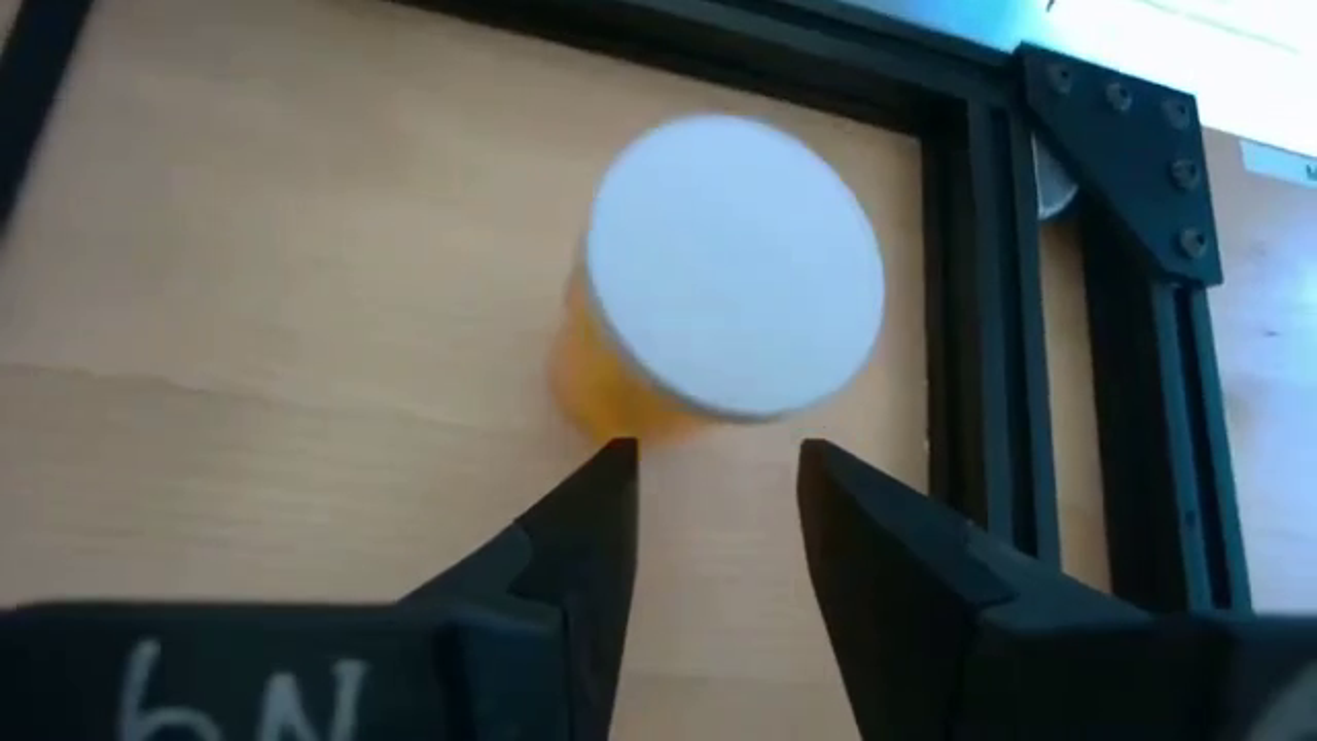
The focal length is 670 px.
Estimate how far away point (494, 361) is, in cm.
14.7
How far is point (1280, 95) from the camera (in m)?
0.244
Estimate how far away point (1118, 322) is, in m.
0.181
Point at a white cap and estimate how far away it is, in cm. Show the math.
Pixel: (733, 264)
Edges: (620, 154), (846, 380)
Size in the image = √((846 − 620)² + (380 − 154)²) = 320 px
True size ≈ 4.4 cm
Depth = focal length × true size / size in the image = 670 × 4.4 / 320 = 9.2 cm
